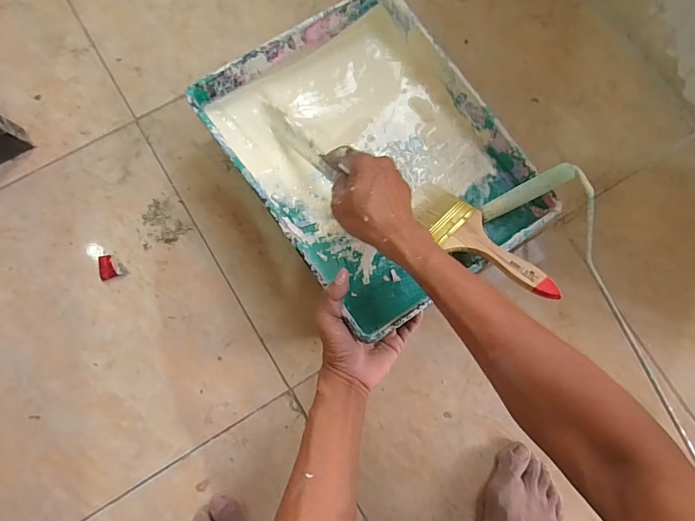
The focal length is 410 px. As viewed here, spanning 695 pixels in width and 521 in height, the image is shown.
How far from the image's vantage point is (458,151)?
19.23 inches

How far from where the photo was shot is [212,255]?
0.515 m

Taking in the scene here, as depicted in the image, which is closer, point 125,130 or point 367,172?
point 367,172

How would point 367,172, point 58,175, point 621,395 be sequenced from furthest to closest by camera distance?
point 58,175 > point 367,172 > point 621,395

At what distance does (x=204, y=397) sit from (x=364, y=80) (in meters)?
0.434

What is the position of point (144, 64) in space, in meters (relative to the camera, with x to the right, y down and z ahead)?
(-0.267, -0.258, 0.548)

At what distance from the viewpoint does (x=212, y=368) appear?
1.610 feet

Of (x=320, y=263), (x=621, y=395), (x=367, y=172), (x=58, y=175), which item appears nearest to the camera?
(x=621, y=395)

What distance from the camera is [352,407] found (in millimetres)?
380

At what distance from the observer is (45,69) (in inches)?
21.26

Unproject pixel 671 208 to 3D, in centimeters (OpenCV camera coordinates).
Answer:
(42.2, -6.7, 51.6)

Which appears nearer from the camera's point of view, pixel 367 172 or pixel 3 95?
pixel 367 172

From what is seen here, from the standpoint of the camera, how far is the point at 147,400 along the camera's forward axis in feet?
1.583

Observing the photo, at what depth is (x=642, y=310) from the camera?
0.506 metres

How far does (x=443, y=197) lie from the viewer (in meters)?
0.464

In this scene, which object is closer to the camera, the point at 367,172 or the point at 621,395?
the point at 621,395

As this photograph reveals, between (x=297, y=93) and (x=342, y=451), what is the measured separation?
0.409m

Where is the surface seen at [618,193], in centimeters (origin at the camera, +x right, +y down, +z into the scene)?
(35.6, -8.8, 52.4)

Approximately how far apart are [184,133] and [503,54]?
443mm

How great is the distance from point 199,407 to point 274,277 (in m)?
0.175

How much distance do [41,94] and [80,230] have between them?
186 millimetres

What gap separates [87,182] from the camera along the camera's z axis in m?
0.523

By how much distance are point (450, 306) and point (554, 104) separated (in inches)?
15.35
